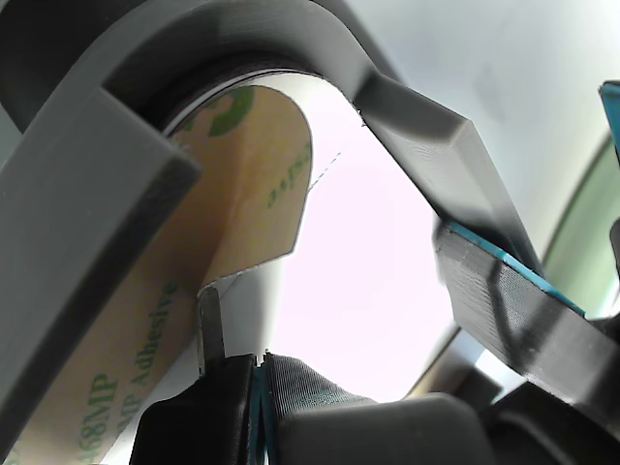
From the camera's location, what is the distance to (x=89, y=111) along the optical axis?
0.263 feet

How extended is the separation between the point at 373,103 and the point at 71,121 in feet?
0.18

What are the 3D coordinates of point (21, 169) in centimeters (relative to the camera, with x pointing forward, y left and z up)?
(8.2, 4.1, 1.1)

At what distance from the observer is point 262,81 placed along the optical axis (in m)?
0.09

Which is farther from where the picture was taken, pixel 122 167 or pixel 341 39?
pixel 341 39

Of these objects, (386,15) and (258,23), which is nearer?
(258,23)

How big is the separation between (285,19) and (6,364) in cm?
6.5

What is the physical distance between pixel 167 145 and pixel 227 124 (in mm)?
22

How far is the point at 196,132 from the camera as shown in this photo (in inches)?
3.51

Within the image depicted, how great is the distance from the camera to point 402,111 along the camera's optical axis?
0.12 metres

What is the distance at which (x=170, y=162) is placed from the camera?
71 millimetres

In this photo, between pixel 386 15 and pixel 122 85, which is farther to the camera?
pixel 386 15

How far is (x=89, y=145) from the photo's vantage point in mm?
77

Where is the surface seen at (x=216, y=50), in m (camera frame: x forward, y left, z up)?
(0.093, 0.015, 0.029)

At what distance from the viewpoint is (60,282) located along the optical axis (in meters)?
0.07

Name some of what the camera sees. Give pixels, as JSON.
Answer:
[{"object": "protective film", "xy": [248, 185]}]

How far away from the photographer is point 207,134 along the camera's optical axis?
9.1cm

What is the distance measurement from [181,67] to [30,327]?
4.3 cm
